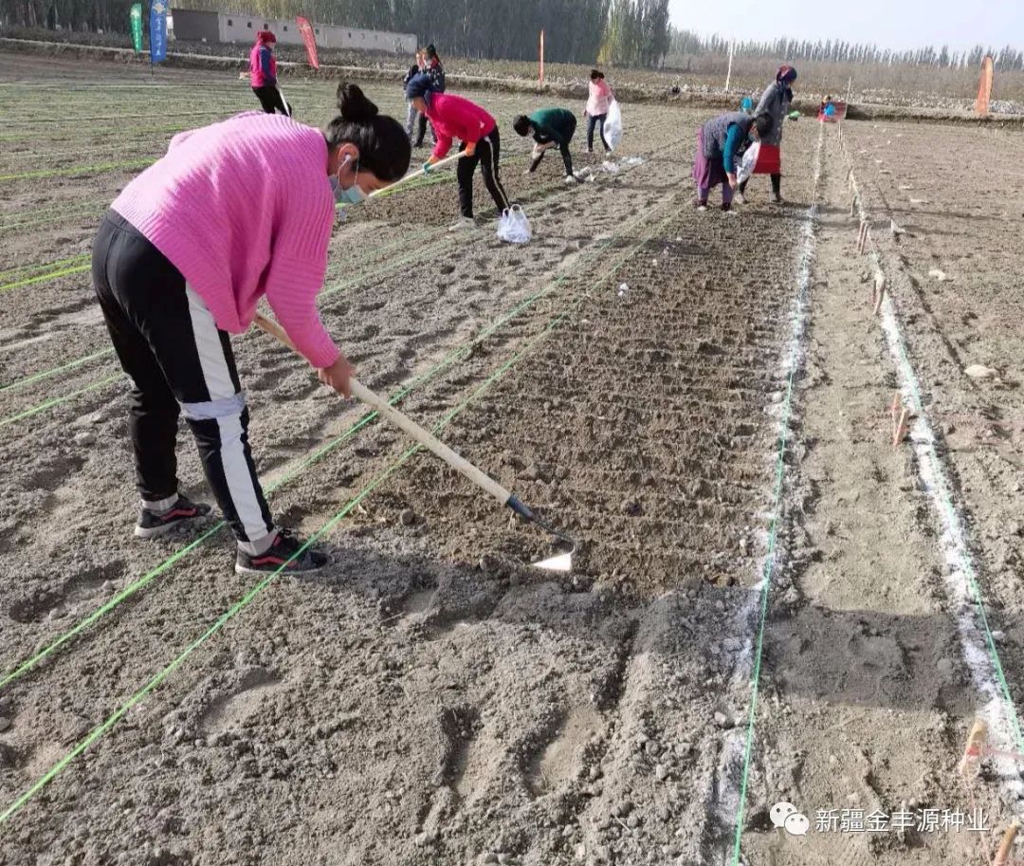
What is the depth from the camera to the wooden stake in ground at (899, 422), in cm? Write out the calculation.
Opposite edges: (897, 390), (900, 444)
Real size across the line of sight ≈ 25.0 cm
Apparent size = sqrt((900 - 897)^2 + (444 - 390)^2) = 54 px
Focal length ≈ 790 px
Distance = focal length * real size / apparent size = 790 * 25.0 / 54 = 365.7 cm
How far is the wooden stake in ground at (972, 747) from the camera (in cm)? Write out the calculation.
Opposite edges: (984, 720), (965, 777)
Real size across the line of sight ≈ 15.4 cm
Apparent size = sqrt((984 - 965)^2 + (777 - 720)^2) = 60 px
Distance = focal length * real size / apparent size = 790 * 15.4 / 60 = 202.8 cm
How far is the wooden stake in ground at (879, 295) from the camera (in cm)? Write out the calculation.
Opposite edges: (879, 271), (877, 314)
Real size across the line of sight ≈ 30.0 cm
Apparent size = sqrt((879 - 877)^2 + (314 - 271)^2) = 43 px
Distance = focal length * real size / apparent size = 790 * 30.0 / 43 = 551.2 cm
